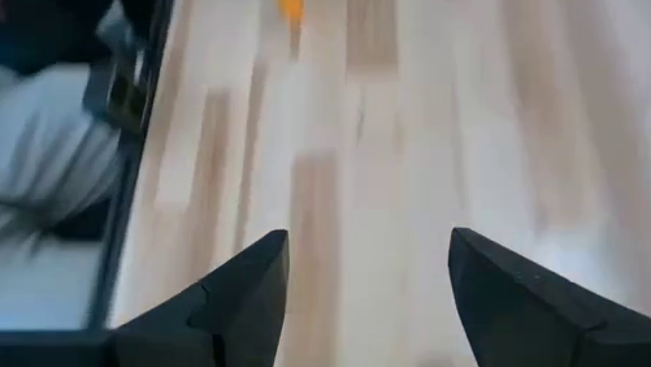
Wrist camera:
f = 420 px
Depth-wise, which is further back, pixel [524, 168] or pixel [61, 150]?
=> pixel [61, 150]
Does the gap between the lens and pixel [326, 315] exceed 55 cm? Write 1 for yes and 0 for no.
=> 0
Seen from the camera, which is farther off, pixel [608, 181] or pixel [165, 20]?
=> pixel [165, 20]
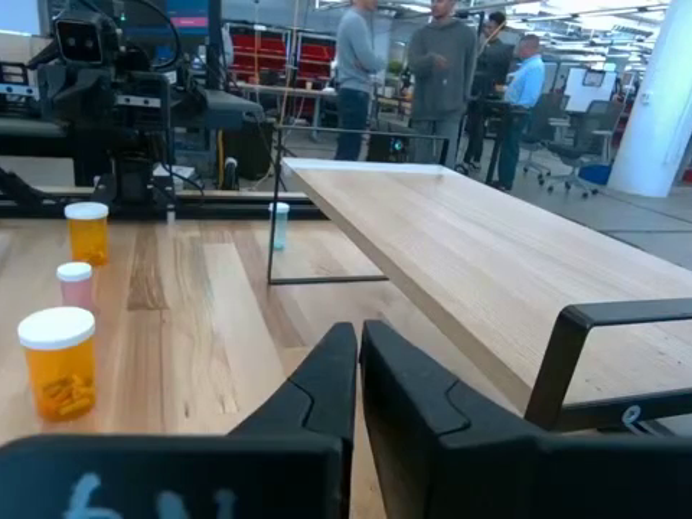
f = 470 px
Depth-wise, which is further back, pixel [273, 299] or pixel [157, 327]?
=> pixel [273, 299]
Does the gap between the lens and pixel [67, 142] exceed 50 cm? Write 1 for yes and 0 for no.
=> 1
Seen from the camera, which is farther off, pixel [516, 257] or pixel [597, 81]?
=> pixel [597, 81]
